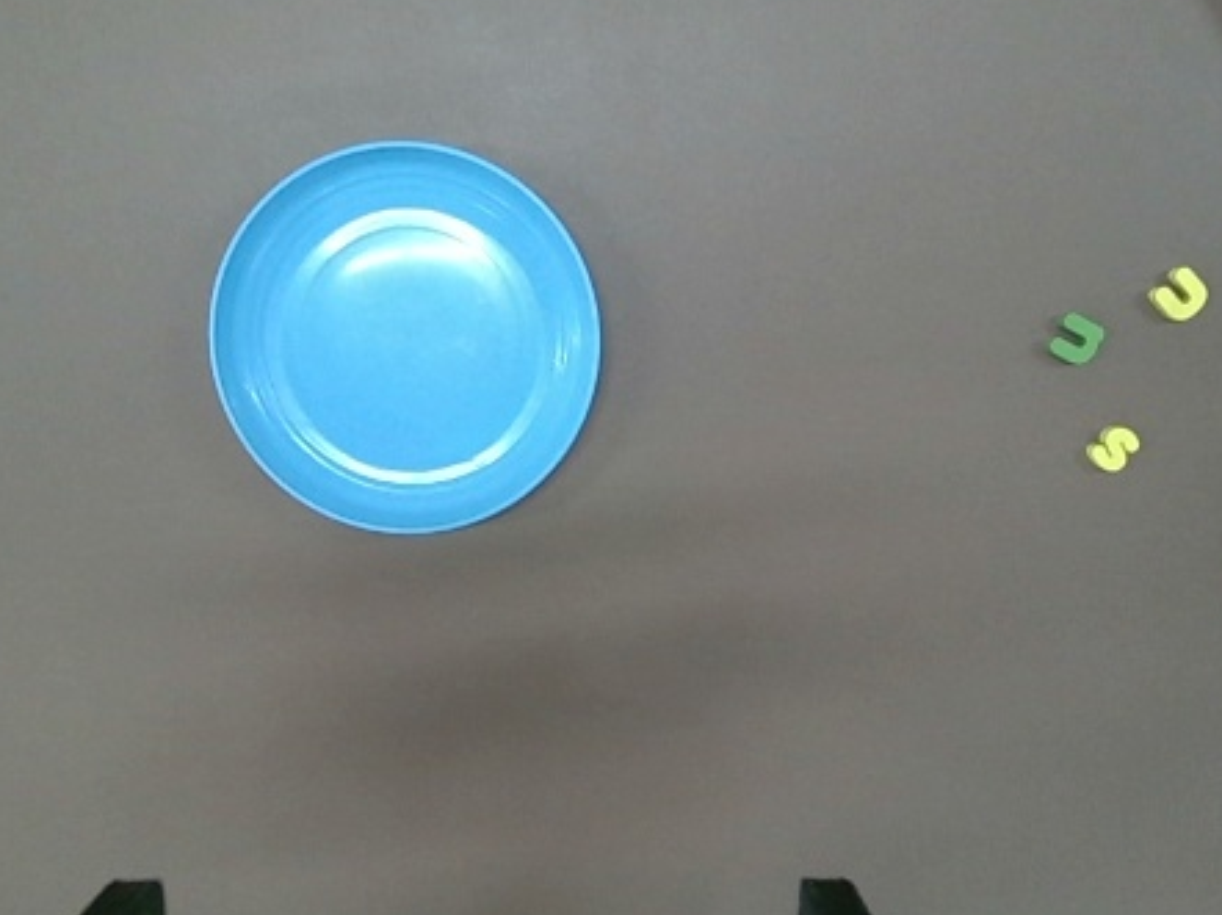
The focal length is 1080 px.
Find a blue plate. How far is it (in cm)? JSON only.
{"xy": [407, 319], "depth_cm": 55.9}
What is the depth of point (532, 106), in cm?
54.4
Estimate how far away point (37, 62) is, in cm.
53.6
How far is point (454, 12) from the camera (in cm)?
53.4
